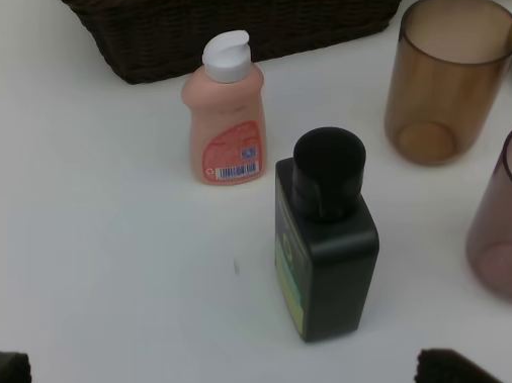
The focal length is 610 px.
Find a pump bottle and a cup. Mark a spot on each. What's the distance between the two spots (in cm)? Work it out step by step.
Pump bottle: pixel (227, 116), depth ≈ 39.8 cm
Cup: pixel (448, 76), depth ≈ 36.5 cm
Difference in the image plane ≈ 13.0 cm
Depth difference = 39.8 − 36.5 = 3.3 cm
Distance = √(difference in the image plane² + depth difference²) = √(13.0² + 3.3²) = 13.4 cm
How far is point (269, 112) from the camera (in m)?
0.495
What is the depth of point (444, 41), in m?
0.417
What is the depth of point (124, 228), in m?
0.437
